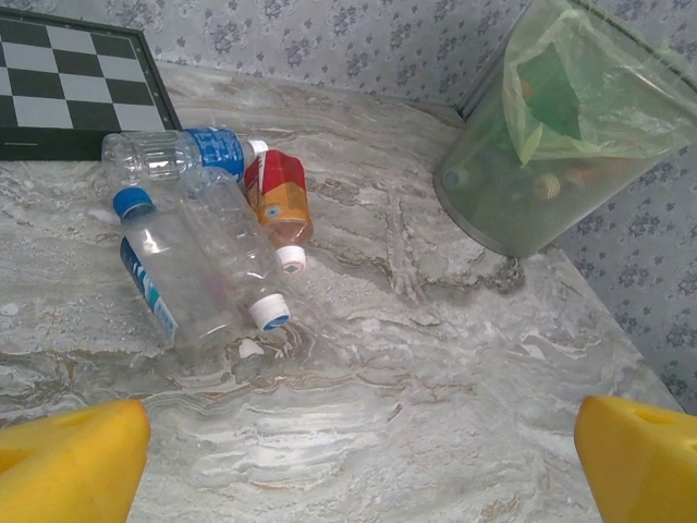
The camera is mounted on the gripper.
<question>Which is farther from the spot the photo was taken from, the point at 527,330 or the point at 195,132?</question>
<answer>The point at 527,330</answer>
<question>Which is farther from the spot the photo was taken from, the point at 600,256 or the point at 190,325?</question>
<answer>The point at 600,256</answer>
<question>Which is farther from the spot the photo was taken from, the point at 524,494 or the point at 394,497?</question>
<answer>The point at 524,494</answer>
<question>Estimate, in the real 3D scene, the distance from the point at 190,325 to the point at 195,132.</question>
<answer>20.7 cm</answer>
